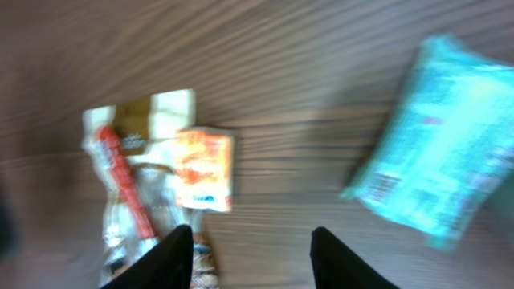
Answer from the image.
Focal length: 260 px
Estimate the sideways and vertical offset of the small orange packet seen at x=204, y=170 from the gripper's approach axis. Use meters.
Left by 0.046 m / down by 0.048 m.

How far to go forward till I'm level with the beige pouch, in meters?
Approximately 0.159 m.

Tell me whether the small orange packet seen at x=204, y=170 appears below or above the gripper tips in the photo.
Above.

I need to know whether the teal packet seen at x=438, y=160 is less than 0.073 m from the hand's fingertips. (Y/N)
N.

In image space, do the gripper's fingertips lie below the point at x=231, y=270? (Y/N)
N.

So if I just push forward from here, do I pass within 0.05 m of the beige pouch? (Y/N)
N.

